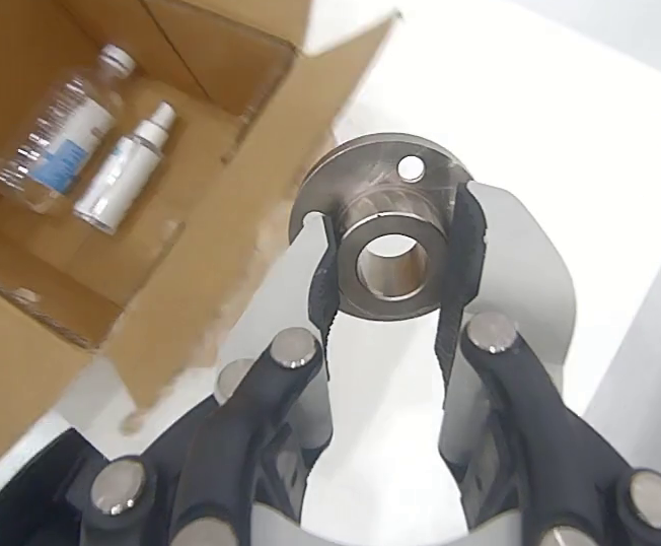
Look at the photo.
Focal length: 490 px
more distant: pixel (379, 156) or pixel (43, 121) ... pixel (43, 121)
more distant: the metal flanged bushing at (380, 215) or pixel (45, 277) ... pixel (45, 277)
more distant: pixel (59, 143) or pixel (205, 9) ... pixel (59, 143)
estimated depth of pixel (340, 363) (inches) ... 17.2
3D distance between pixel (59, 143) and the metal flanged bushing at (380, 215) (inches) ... 18.0
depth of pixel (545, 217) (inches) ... 16.8
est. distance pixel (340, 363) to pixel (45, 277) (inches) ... 9.8
